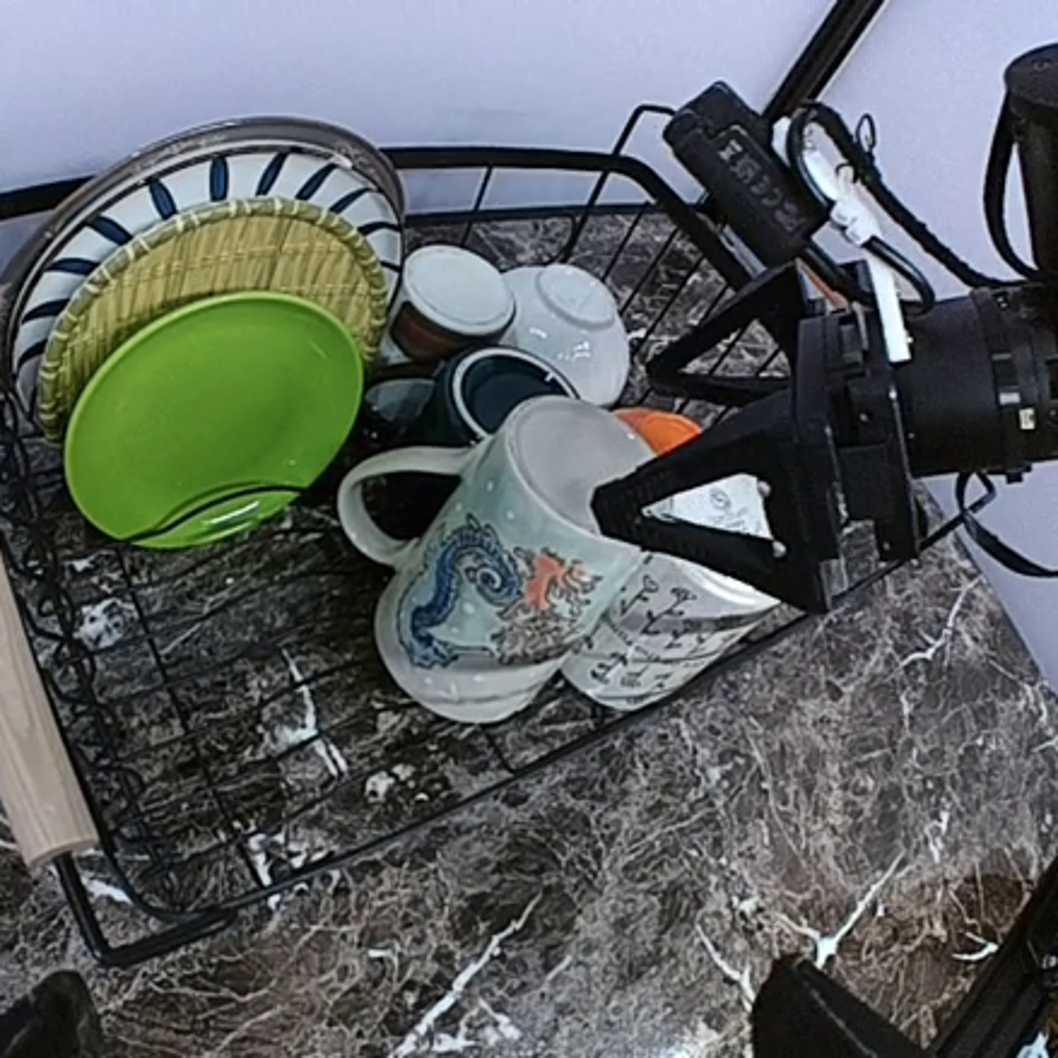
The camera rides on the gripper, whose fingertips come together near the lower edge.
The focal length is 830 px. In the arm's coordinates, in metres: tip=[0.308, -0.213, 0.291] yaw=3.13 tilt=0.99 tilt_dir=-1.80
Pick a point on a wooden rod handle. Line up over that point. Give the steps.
Wooden rod handle: pixel (22, 741)
Spot straight below the gripper: (224, 1019)
Error right in the picture ≈ -0.067 m
Error up in the picture ≈ 0.053 m
Picture right, in the arm's axes = (cos(yaw), sin(yaw)) = (cos(3.13), sin(3.13)) = (-1.000, 0.012)
Picture up, in the arm's axes = (-sin(yaw), cos(yaw)) = (-0.012, -1.000)
Move = error right × picture right + error up × picture up = -0.067 × (-1.000, 0.012) + 0.053 × (-0.012, -1.000) = (0.066, -0.054) m
Target = tip + move = (0.308, -0.213) + (0.066, -0.054) = (0.374, -0.267) m
Length of the move = √(0.066² + (-0.054)²) = 0.085 m
Lined up before moving (within 0.02 m)? 0.085 ≥ 0.02, so no
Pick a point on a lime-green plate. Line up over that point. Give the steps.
Lime-green plate: pixel (220, 410)
Spot straight below the gripper: (224, 1019)
Error right in the picture ≈ -0.034 m
Error up in the picture ≈ 0.264 m
Picture right, in the arm's axes = (cos(yaw), sin(yaw)) = (cos(3.13), sin(3.13)) = (-1.000, 0.012)
Picture up, in the arm's axes = (-sin(yaw), cos(yaw)) = (-0.012, -1.000)
Move = error right × picture right + error up × picture up = -0.034 × (-1.000, 0.012) + 0.264 × (-0.012, -1.000) = (0.031, -0.264) m
Target = tip + move = (0.308, -0.213) + (0.031, -0.264) = (0.339, -0.477) m
Length of the move = √(0.031² + (-0.264)²) = 0.266 m
Lined up before moving (within 0.02 m)? 0.266 ≥ 0.02, so no
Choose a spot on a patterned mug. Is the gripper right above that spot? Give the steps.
Patterned mug: pixel (514, 577)
Spot straight below the gripper: (224, 1019)
Error right in the picture ≈ 0.084 m
Error up in the picture ≈ 0.160 m
Picture right, in the arm's axes = (cos(yaw), sin(yaw)) = (cos(3.13), sin(3.13)) = (-1.000, 0.012)
Picture up, in the arm's axes = (-sin(yaw), cos(yaw)) = (-0.012, -1.000)
Move = error right × picture right + error up × picture up = 0.084 × (-1.000, 0.012) + 0.160 × (-0.012, -1.000) = (-0.086, -0.159) m
Target = tip + move = (0.308, -0.213) + (-0.086, -0.159) = (0.222, -0.372) m
Length of the move = √((-0.086)² + (-0.159)²) = 0.181 m
Lined up (within 0.02 m)? 0.181 ≥ 0.02, so no
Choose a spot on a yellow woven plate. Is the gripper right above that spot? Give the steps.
Yellow woven plate: pixel (268, 242)
Spot straight below the gripper: (224, 1019)
Error right in the picture ≈ -0.029 m, after correcting for the viewing angle (in raw pixels, the point is right of the landing spot)
Error up in the picture ≈ 0.303 m
Picture right, in the arm's axes = (cos(yaw), sin(yaw)) = (cos(3.13), sin(3.13)) = (-1.000, 0.012)
Picture up, in the arm's axes = (-sin(yaw), cos(yaw)) = (-0.012, -1.000)
Move = error right × picture right + error up × picture up = -0.029 × (-1.000, 0.012) + 0.303 × (-0.012, -1.000) = (0.025, -0.303) m
Target = tip + move = (0.308, -0.213) + (0.025, -0.303) = (0.333, -0.516) m
Length of the move = √(0.025² + (-0.303)²) = 0.304 m
Lined up (within 0.02 m)? 0.304 ≥ 0.02, so no
